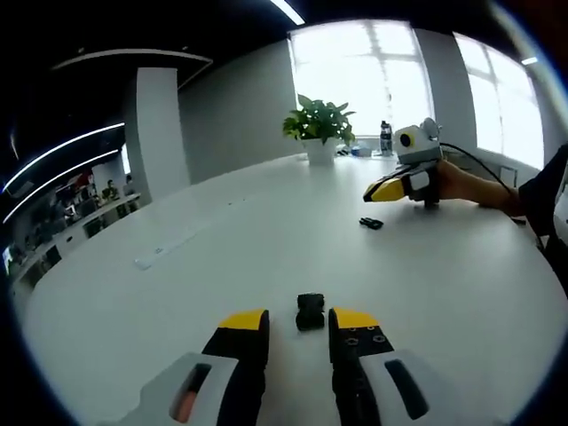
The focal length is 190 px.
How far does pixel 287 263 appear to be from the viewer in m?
0.193

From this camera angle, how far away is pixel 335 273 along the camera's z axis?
16.8 cm

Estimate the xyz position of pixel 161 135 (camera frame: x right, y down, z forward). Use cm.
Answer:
(-178.4, -119.6, 191.1)

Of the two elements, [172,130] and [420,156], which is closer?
[420,156]

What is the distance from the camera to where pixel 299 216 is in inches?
11.89

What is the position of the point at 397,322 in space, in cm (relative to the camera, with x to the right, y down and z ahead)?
(7.5, 7.2, 10.6)

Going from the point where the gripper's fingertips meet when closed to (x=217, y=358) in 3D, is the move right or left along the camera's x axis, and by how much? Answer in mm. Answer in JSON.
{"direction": "left", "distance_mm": 27}

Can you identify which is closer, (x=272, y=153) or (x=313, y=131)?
(x=313, y=131)

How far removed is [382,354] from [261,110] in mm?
2594

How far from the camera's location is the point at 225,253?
0.224m

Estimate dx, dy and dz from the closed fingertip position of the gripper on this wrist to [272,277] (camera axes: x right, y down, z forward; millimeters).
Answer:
(-16, 2, 51)

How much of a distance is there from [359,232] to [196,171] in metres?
3.212

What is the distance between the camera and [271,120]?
7.036ft

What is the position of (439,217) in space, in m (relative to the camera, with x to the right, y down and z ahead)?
(0.235, -0.008, 0.232)

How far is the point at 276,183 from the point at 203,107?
2759mm

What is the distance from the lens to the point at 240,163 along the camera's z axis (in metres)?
2.533

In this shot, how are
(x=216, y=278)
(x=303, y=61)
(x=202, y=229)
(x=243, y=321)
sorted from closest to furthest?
(x=243, y=321)
(x=216, y=278)
(x=202, y=229)
(x=303, y=61)

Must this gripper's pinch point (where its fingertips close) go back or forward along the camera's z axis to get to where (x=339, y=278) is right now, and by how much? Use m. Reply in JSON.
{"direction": "forward", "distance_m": 0.038}

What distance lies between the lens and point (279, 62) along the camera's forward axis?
1.764 m

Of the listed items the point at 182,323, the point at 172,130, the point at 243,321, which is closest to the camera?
the point at 243,321

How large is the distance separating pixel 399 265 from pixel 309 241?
0.111 meters

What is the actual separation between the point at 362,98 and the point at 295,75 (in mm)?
870

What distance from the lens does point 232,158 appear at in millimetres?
2535

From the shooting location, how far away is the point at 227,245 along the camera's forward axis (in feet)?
0.798

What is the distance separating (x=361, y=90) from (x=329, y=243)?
2.340 metres

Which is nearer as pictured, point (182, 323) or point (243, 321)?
point (243, 321)

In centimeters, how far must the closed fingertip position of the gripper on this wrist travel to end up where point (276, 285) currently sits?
4.2
